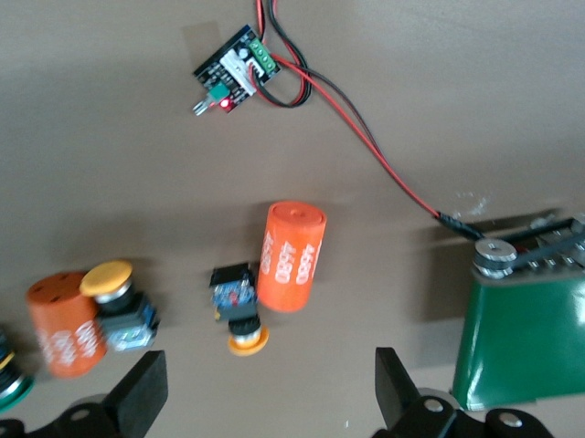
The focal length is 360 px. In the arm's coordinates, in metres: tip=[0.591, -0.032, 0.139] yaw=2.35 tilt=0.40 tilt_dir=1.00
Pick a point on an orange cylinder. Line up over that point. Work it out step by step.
Orange cylinder: at (291, 256)
Going straight down, the gripper lands at: (266, 231)
Error right in the picture ≈ 0.017 m
Error up in the picture ≈ -0.015 m
Picture right, in the arm's axes = (cos(yaw), sin(yaw)) = (cos(2.35), sin(2.35)) = (-0.703, 0.711)
Picture up, in the arm's axes = (-sin(yaw), cos(yaw)) = (-0.711, -0.703)
Move = error right × picture right + error up × picture up = 0.017 × (-0.703, 0.711) + (-0.015) × (-0.711, -0.703) = (-0.001, 0.023) m
New position = tip + move = (0.591, -0.032) + (-0.001, 0.023) = (0.590, -0.009) m
Distance to move = √((-0.001)² + 0.023²) = 0.023 m
Already lined up (within 0.02 m)? 0.023 ≥ 0.02, so no
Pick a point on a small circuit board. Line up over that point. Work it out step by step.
Small circuit board: at (233, 72)
Going straight down, the gripper lands at: (266, 231)
Error right in the picture ≈ -0.016 m
Error up in the picture ≈ 0.112 m
Picture right, in the arm's axes = (cos(yaw), sin(yaw)) = (cos(2.35), sin(2.35)) = (-0.703, 0.711)
Picture up, in the arm's axes = (-sin(yaw), cos(yaw)) = (-0.711, -0.703)
Move = error right × picture right + error up × picture up = -0.016 × (-0.703, 0.711) + 0.112 × (-0.711, -0.703) = (-0.068, -0.090) m
New position = tip + move = (0.591, -0.032) + (-0.068, -0.090) = (0.523, -0.122) m
Distance to move = √((-0.068)² + (-0.090)²) = 0.113 m
Already lined up (within 0.02 m)? 0.113 ≥ 0.02, so no
